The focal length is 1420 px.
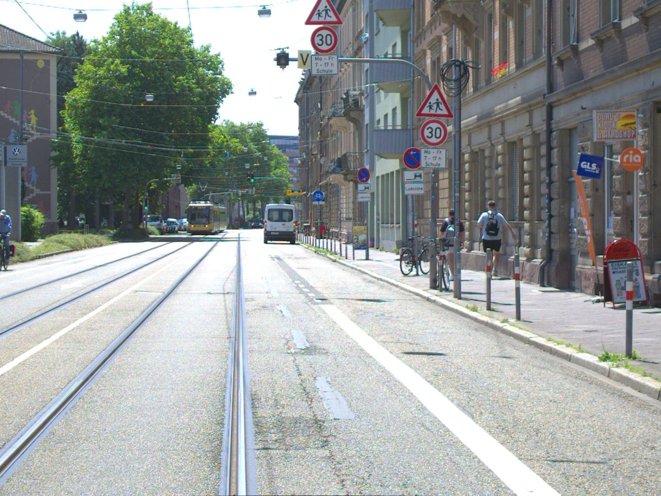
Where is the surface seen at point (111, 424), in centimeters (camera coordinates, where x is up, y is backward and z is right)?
(-128, -1029, -160)

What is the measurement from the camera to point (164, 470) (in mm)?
8511

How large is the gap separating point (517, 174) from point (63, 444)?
2735 cm

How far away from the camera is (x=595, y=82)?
27081mm

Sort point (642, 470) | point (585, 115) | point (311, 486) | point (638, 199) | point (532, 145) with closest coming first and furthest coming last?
point (311, 486)
point (642, 470)
point (638, 199)
point (585, 115)
point (532, 145)

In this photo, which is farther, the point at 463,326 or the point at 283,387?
the point at 463,326

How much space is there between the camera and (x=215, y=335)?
1816 cm

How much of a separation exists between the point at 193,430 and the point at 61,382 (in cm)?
305

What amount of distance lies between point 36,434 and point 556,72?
23.3 m

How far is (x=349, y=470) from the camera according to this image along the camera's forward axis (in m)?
8.45

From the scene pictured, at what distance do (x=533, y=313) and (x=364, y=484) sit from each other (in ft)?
45.6

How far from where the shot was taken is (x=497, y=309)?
76.7ft

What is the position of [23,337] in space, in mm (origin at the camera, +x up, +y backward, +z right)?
(-1084, -17302, -3764)

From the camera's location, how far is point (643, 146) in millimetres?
24661

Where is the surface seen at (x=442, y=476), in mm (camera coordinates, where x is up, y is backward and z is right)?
(-1345, -8419, 662)

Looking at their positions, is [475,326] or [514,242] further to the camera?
[514,242]

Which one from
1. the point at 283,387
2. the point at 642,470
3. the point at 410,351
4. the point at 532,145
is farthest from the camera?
the point at 532,145

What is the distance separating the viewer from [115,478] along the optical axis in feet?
27.0

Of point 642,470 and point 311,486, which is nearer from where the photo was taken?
point 311,486

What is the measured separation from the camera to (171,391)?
1228 cm

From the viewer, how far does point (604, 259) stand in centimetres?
2694

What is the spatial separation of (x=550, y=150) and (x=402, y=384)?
20188mm

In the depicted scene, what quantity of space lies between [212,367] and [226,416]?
3.39m
